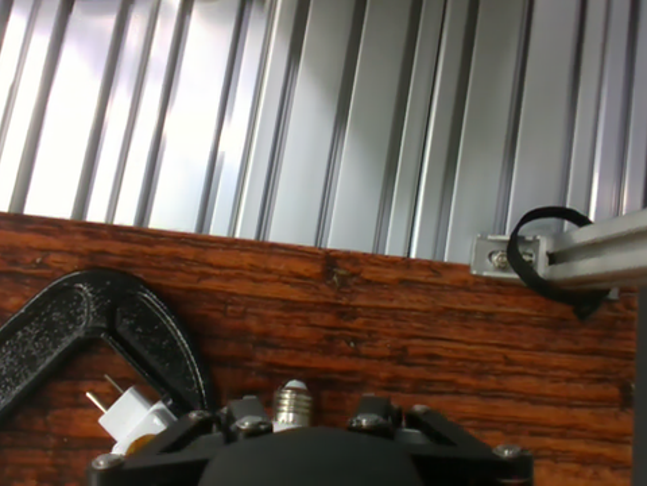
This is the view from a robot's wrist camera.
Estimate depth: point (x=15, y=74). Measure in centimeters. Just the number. 40.9
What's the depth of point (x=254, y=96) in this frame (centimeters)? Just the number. 41.9
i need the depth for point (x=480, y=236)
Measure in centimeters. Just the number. 41.0
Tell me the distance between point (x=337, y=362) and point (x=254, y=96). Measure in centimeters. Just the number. 18.9
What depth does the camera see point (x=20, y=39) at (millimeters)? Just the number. 412
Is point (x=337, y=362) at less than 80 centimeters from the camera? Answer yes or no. Yes.
